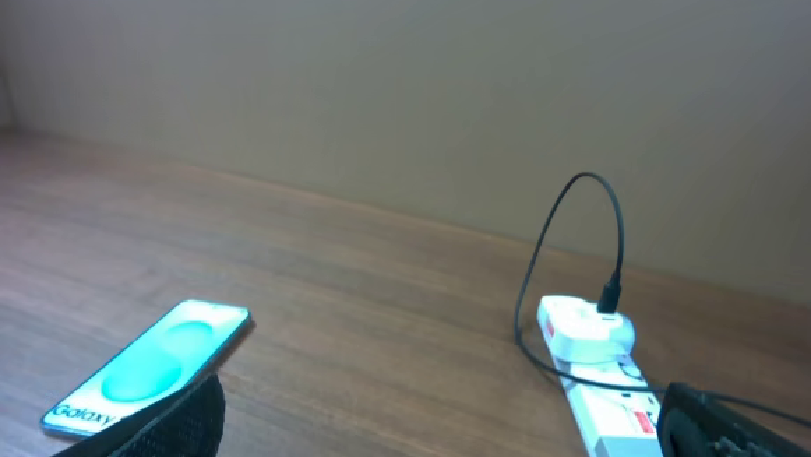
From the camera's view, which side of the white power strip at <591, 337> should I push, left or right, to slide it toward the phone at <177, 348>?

right

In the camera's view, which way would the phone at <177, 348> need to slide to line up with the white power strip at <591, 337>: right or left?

right

